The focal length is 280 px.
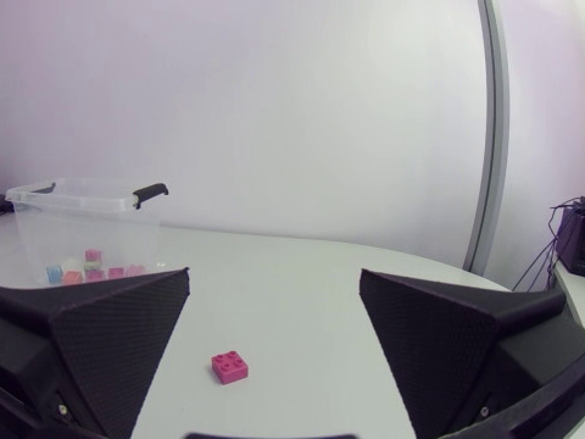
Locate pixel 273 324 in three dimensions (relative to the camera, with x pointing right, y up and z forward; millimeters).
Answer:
(-27, -158, 393)

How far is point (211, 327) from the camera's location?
0.367 meters

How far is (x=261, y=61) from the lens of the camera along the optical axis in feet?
2.200

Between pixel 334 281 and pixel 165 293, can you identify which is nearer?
pixel 165 293

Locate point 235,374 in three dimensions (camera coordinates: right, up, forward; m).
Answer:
(-0.061, -0.175, 0.272)

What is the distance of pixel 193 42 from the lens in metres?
0.637

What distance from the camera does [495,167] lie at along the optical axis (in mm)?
552

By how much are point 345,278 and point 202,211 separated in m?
0.455

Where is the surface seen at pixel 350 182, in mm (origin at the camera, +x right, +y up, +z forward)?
(167, 106, 783)

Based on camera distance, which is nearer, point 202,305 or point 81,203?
point 81,203

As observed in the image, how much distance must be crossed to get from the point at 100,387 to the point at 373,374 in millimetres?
330

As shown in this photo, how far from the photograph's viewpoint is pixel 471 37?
0.664 meters

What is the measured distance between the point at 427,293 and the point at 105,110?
3.060 feet

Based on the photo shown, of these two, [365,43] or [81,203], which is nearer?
[81,203]

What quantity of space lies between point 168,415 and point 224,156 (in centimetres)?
65.5

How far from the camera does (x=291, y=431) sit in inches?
8.43

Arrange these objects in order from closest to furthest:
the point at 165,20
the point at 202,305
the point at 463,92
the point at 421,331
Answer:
1. the point at 421,331
2. the point at 202,305
3. the point at 165,20
4. the point at 463,92

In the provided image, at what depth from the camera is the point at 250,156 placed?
2.448 ft

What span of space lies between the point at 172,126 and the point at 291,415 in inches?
29.36

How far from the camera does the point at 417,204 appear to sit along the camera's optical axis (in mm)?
813

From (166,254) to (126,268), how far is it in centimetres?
24.3

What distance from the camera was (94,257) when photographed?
32.7cm

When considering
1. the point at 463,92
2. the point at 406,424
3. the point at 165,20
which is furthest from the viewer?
the point at 463,92
